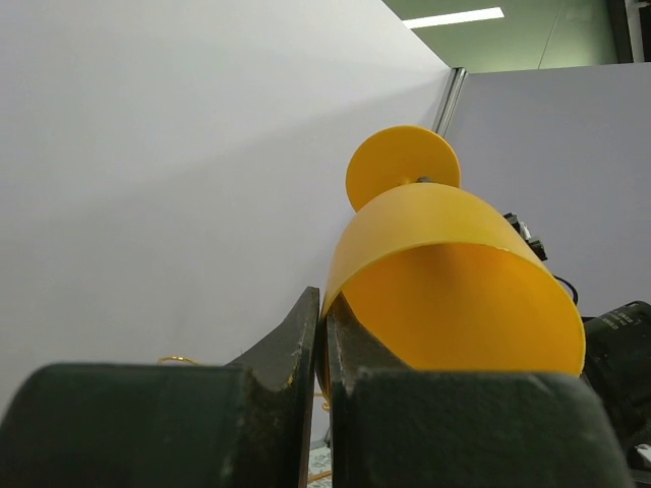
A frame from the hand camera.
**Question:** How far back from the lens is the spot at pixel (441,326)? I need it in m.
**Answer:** 0.169m

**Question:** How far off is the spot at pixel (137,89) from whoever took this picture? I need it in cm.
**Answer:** 48.1cm

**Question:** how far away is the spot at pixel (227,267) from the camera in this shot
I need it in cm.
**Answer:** 64.2cm

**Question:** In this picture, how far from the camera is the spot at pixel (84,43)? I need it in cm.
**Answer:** 43.3cm

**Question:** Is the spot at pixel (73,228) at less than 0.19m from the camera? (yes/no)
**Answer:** No

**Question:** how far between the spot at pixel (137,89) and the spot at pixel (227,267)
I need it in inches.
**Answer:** 11.3in

